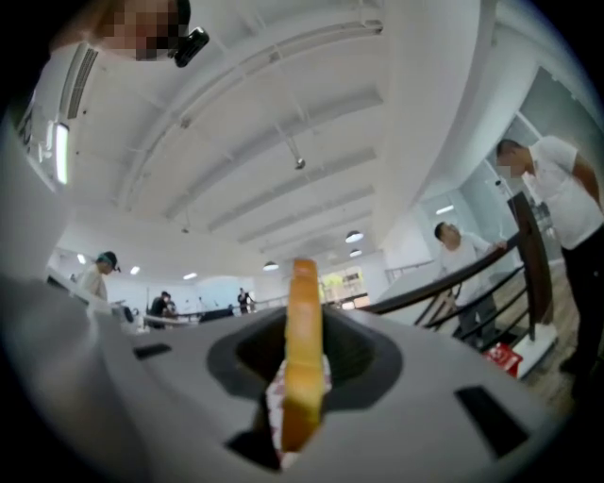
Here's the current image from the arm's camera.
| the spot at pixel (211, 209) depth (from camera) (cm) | 377.1 |
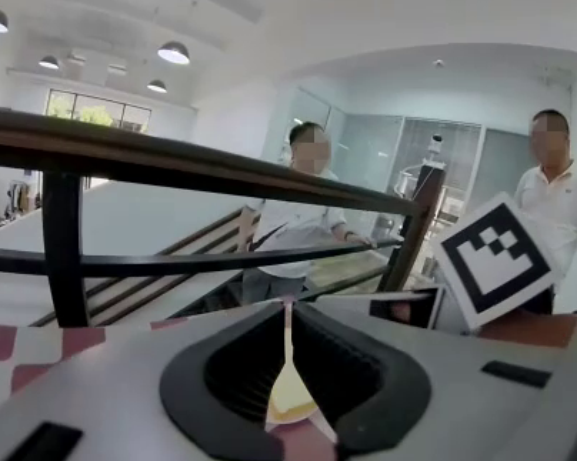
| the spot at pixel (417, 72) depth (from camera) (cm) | 260.5 |
